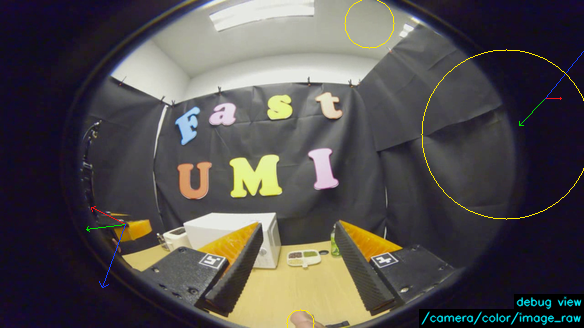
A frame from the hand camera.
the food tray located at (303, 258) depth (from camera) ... 589 mm
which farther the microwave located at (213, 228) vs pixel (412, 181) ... Pixel (412, 181)
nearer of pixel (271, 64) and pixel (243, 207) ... Pixel (243, 207)
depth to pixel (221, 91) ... 1054 mm
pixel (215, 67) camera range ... 1590 mm
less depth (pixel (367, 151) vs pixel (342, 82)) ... Pixel (367, 151)
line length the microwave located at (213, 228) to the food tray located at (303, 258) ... 450 mm
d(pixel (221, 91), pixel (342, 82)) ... 1150 mm
